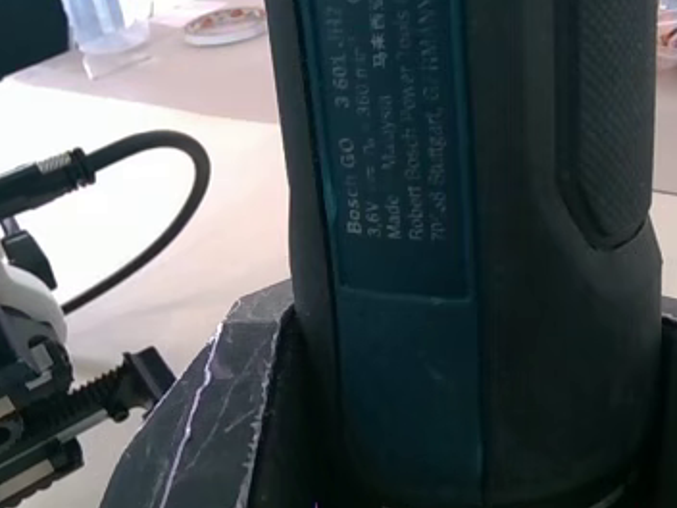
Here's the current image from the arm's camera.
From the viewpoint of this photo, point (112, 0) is 72.4cm away.
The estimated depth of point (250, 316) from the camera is 8.1cm.
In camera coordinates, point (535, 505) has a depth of 7.0cm.
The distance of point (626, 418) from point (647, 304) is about 1.1cm.
